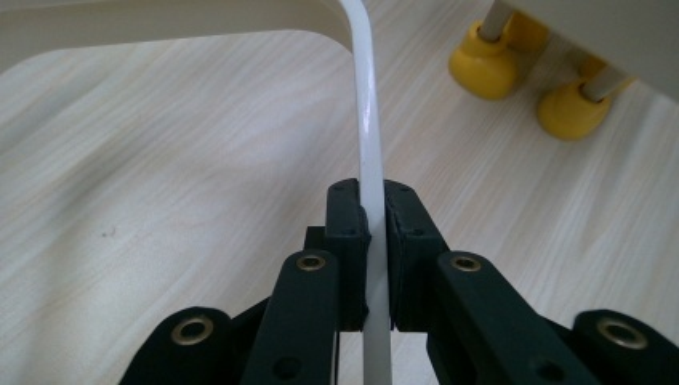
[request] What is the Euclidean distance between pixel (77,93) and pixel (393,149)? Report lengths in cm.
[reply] 19.2 cm
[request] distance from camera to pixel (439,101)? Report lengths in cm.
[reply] 22.8 cm
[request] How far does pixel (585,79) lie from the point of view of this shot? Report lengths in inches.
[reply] 8.1 in
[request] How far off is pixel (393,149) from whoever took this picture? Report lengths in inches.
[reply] 8.3 in
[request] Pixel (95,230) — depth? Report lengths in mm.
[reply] 175 mm
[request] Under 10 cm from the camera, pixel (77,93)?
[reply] No
